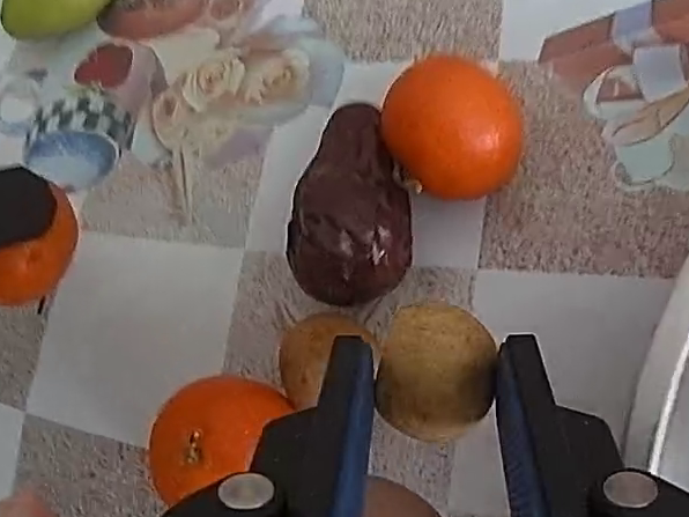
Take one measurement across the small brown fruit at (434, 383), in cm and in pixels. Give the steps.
Real span ≈ 2.6 cm
Edges: (424, 441), (450, 305)
Span in pixels = sqrt((450 - 424)^2 + (441 - 305)^2) = 138 px
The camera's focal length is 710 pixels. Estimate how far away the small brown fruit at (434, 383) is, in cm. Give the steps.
Depth = focal length * real span / span in pixels = 710 * 2.6 / 138 = 13.4 cm
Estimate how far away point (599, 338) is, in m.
0.17
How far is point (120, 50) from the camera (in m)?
0.25
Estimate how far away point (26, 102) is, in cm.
24.7
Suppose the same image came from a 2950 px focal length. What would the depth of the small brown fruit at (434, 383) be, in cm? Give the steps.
Depth = focal length * real span / span in pixels = 2950 * 2.6 / 138 = 55.6 cm
